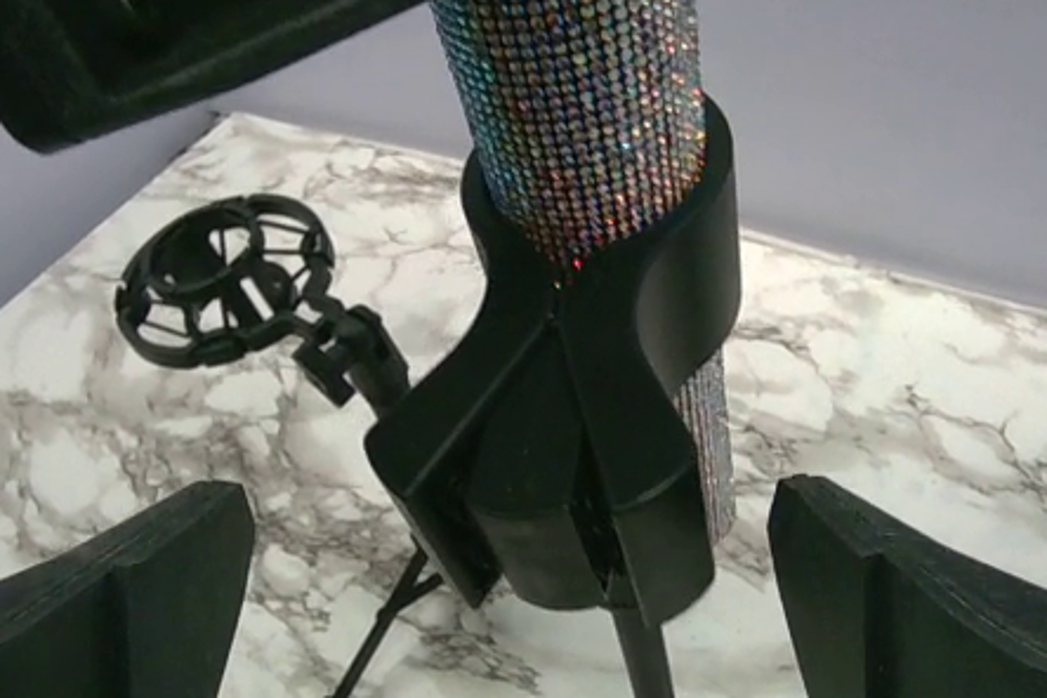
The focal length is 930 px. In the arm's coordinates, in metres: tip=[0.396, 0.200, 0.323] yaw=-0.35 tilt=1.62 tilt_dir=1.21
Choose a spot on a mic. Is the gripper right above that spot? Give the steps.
Mic: at (569, 45)
Going straight down, the gripper lands at: (508, 502)
Error right in the image ≈ 0.019 m
Error up in the image ≈ 0.038 m
Image right, in the arm's axes = (cos(yaw), sin(yaw)) = (cos(-0.35), sin(-0.35)) = (0.939, -0.343)
Image up, in the arm's axes = (-sin(yaw), cos(yaw)) = (0.343, 0.939)
Move = error right × image right + error up × image up = 0.019 × (0.939, -0.343) + 0.038 × (0.343, 0.939) = (0.031, 0.029) m
Goal = tip + move = (0.396, 0.200) + (0.031, 0.029) = (0.427, 0.229) m
Length of the move = √(0.031² + 0.029²) = 0.042 m
Lined up (within 0.02 m)? 0.042 ≥ 0.02, so no
